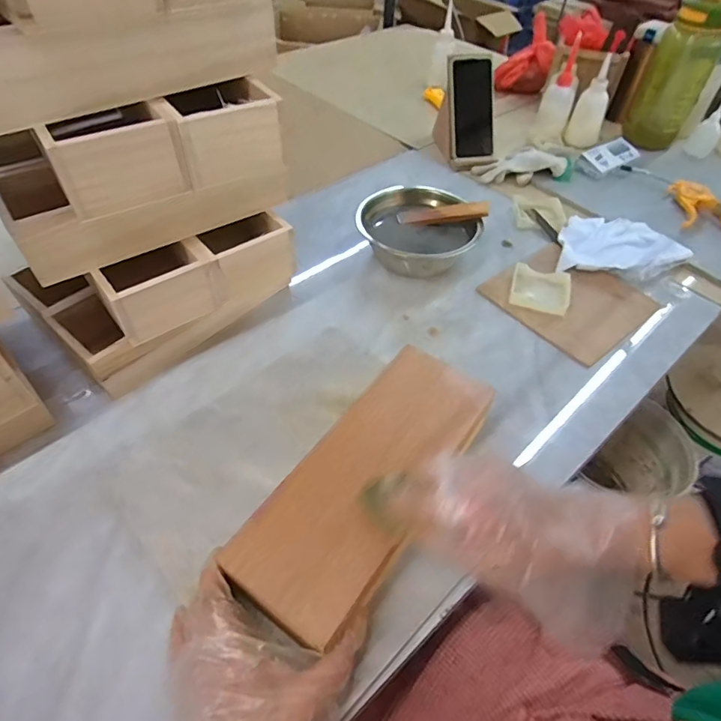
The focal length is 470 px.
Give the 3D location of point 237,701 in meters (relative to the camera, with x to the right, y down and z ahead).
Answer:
(-0.075, 0.208, 0.288)

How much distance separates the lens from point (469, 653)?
43.7 cm

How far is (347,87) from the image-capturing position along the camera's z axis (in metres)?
1.148

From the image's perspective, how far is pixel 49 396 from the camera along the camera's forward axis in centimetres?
52.5

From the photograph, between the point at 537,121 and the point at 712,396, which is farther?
the point at 712,396

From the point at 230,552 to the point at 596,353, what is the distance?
47.3 cm

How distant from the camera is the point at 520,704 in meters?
0.394

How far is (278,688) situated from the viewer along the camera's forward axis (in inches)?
11.94

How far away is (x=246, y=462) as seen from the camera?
460mm

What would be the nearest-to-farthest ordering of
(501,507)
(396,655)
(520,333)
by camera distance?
1. (501,507)
2. (396,655)
3. (520,333)

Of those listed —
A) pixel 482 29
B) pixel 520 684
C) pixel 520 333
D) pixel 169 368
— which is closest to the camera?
pixel 520 684

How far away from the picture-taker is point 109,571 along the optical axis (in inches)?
15.66

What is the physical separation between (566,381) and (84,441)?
531mm

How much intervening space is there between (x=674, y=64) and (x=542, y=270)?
57.3cm

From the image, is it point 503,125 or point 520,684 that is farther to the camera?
point 503,125

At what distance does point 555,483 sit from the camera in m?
0.491

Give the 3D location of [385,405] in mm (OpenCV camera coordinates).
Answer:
(23, 41, 429)

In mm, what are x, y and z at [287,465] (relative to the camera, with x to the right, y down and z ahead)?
(-71, 101, 456)

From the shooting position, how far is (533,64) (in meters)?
1.124

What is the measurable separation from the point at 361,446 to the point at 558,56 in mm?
1052

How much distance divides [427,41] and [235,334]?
915 mm

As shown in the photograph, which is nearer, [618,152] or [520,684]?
[520,684]

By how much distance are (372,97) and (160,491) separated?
1064mm
